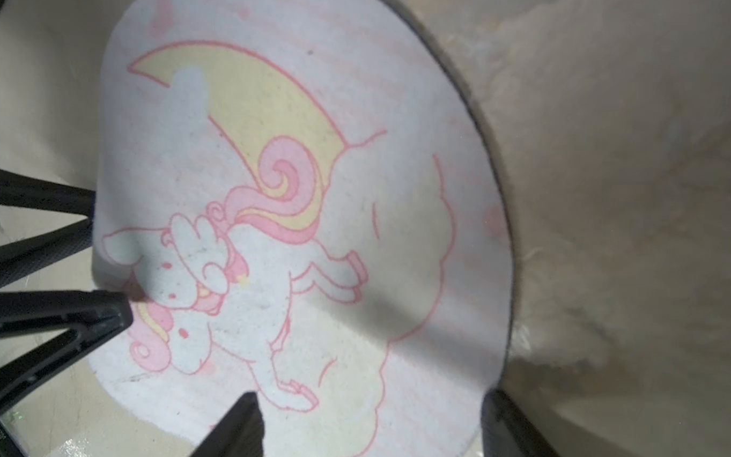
- How distant is the point at [322, 17] from the point at [677, 101] (cm)?
- 8.0cm
- What's the distance to the point at [444, 278] from the camera position (cm)?
- 9.8cm
- Less than 13cm between the lens and the point at [499, 251]? Reply YES or NO.
- YES
- distance camera the point at [457, 191]
(Unit: cm)
- 8.9cm
